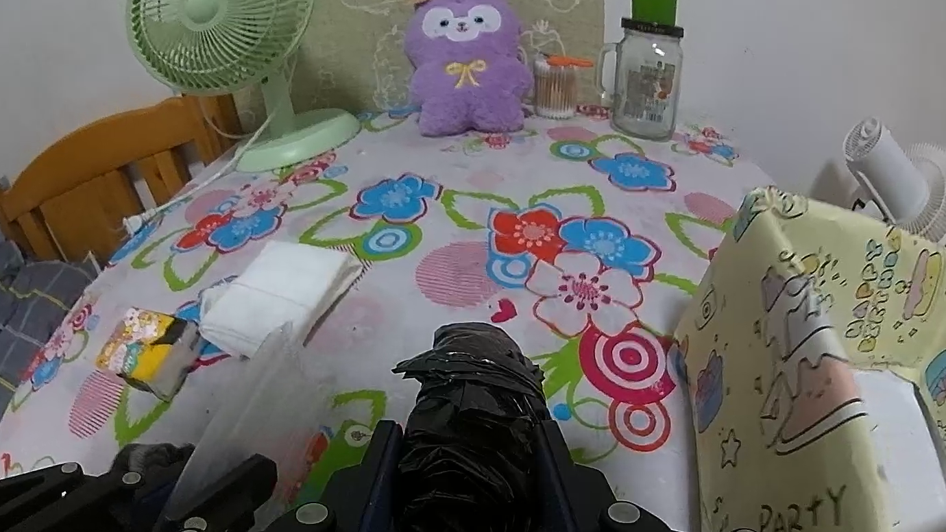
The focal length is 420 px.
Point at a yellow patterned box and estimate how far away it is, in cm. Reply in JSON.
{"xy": [151, 349], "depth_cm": 19.7}
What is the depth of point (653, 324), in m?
0.220
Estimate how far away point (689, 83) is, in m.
0.485
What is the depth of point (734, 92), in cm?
47.9
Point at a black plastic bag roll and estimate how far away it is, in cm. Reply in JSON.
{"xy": [467, 480], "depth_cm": 9.8}
